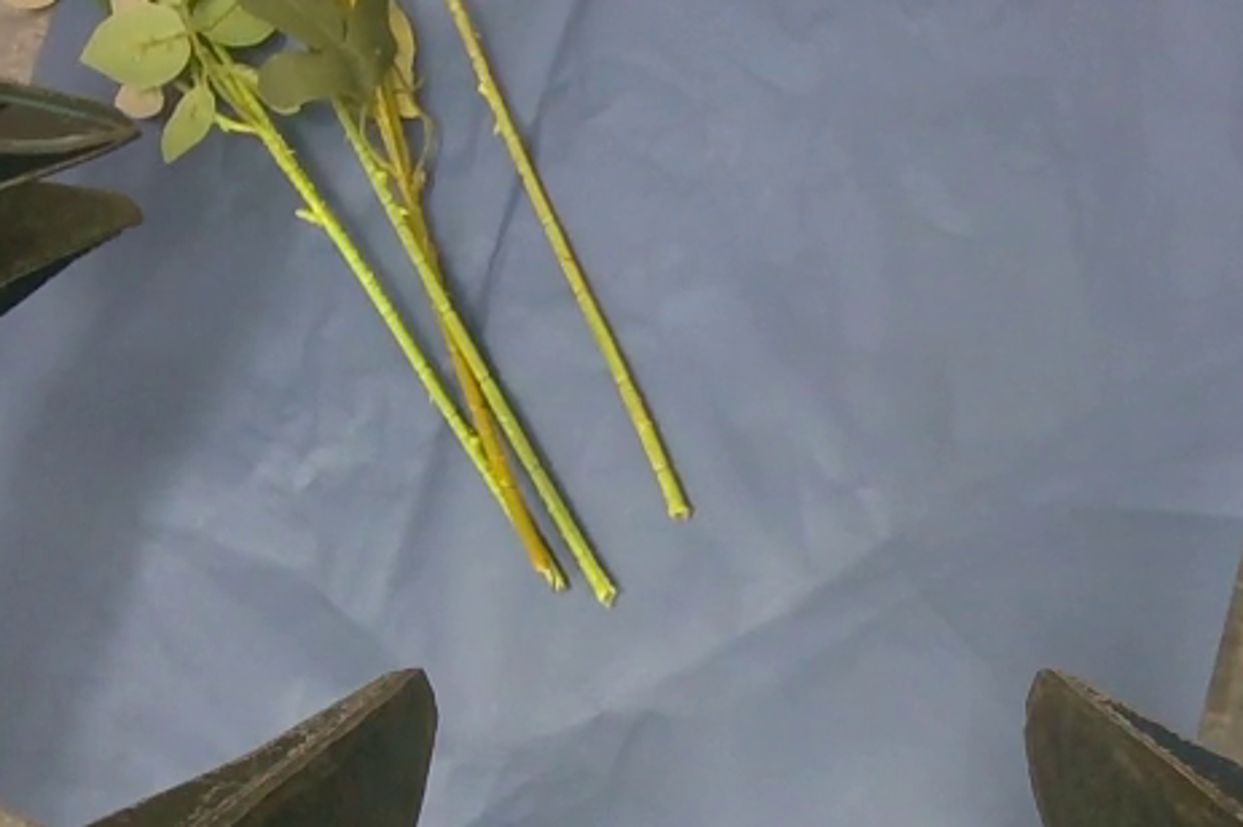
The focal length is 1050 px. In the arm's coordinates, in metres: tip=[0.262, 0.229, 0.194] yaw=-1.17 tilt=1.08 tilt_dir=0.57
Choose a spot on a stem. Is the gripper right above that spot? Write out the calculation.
Stem: pixel (677, 506)
Where the gripper would land: (914, 723)
Gap right in the picture: about -0.075 m
Gap up in the picture: about 0.072 m
Picture right, in the arm's axes = (cos(yaw), sin(yaw)) = (cos(-1.17), sin(-1.17)) = (0.390, -0.921)
Picture up, in the arm's axes = (-sin(yaw), cos(yaw)) = (0.921, 0.390)
Move = gap right * picture right + gap up * picture up = -0.075 * (0.390, -0.921) + 0.072 * (0.921, 0.390) = (0.037, 0.097) m
New position = tip + move = (0.262, 0.229) + (0.037, 0.097) = (0.299, 0.326) m
Distance to move = sqrt(0.037^2 + 0.097^2) = 0.104 m
Lined up (within 0.02 m)? 0.104 >= 0.02, so no
